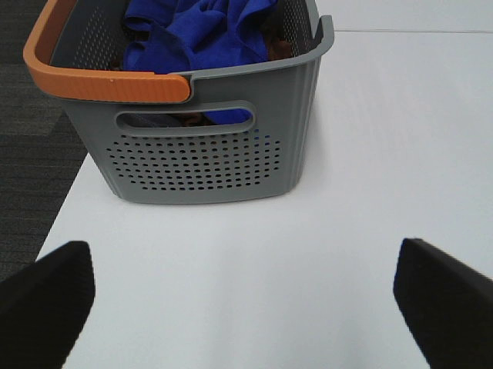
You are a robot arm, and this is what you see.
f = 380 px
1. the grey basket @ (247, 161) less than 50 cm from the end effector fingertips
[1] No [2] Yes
[2] Yes
